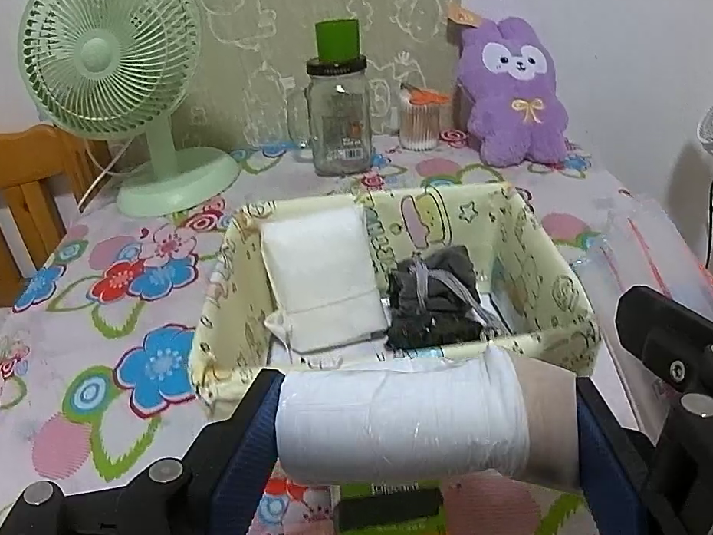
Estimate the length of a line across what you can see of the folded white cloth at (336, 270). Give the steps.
True size: about 6.9 cm
Endpoints: (270, 283), (373, 263)
Apparent size = sqrt((373 - 270)^2 + (283 - 263)^2) = 105 px
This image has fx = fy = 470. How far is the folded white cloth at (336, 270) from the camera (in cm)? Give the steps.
Distance = focal length * true size / apparent size = 470 * 6.9 / 105 = 30.9 cm
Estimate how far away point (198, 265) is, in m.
0.412
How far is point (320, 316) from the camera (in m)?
0.301
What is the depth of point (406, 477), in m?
0.094
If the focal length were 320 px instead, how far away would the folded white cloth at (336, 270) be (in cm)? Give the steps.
Distance = focal length * true size / apparent size = 320 * 6.9 / 105 = 21.0 cm
